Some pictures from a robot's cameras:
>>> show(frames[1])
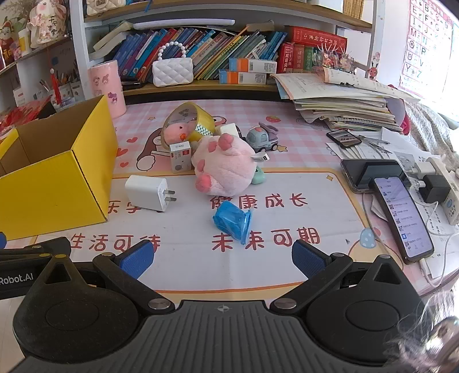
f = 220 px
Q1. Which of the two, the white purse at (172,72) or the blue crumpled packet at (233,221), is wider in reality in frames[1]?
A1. white purse

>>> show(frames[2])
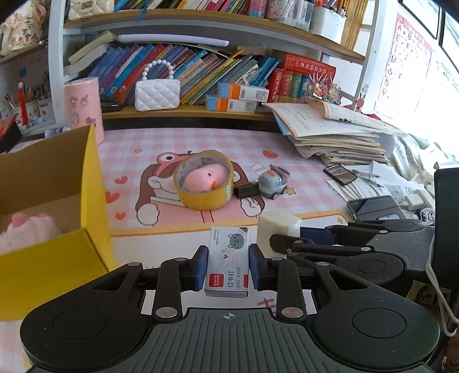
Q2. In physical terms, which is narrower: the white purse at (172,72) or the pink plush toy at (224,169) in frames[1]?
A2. pink plush toy

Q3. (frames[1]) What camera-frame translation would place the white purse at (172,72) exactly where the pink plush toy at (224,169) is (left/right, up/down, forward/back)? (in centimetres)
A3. 15.0 to the right, 33.0 down and 30.0 back

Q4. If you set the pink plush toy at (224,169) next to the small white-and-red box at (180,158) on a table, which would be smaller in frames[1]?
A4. small white-and-red box

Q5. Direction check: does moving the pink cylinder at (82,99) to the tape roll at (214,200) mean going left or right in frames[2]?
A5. right

